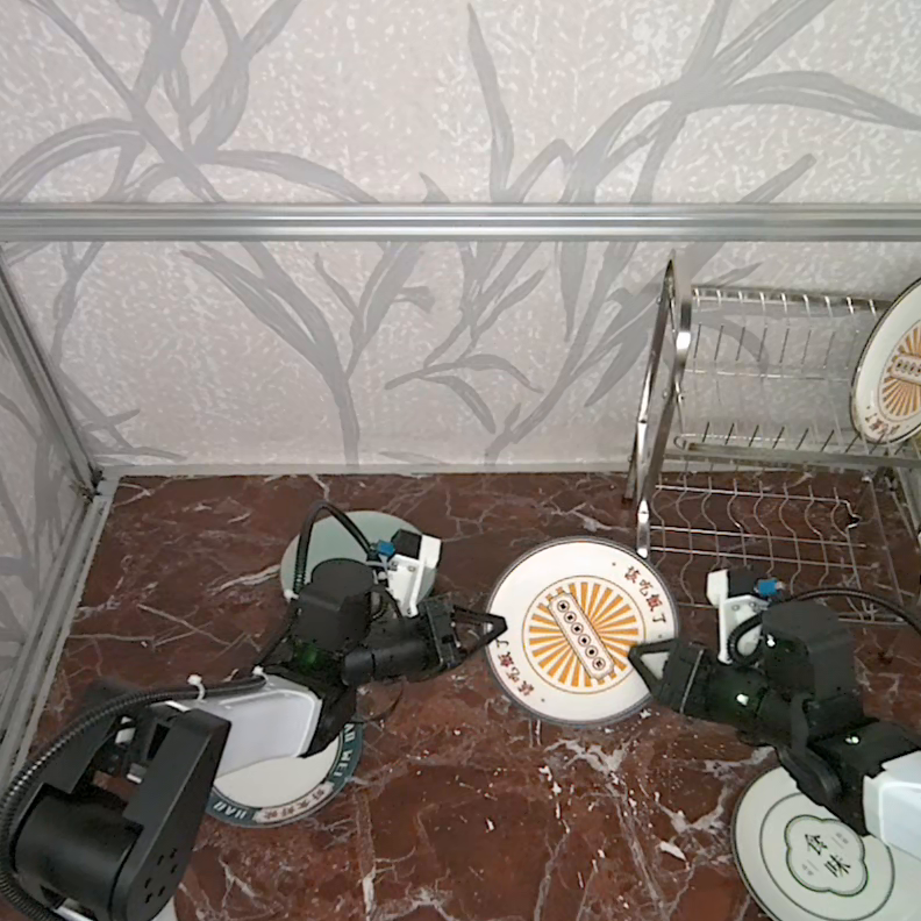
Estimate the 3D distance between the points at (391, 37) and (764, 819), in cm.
88.2
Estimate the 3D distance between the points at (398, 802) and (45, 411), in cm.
69.9
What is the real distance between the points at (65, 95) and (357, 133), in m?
0.299
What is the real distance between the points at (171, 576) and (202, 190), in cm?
47.6
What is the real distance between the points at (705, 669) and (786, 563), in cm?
36.9
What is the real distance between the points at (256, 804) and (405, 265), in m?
0.644
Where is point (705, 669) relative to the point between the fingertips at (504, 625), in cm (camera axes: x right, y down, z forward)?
17.4, 2.8, -12.2
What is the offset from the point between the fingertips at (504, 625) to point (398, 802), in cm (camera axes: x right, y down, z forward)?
-11.3, 19.7, 4.0
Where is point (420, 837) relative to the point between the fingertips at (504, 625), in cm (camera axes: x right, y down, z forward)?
-8.7, 22.4, 0.8
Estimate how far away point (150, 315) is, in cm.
107.9
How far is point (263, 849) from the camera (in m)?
0.894
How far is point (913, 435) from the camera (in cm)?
82.2
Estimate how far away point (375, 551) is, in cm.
86.7
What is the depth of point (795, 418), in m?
1.226
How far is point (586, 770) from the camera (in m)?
0.950
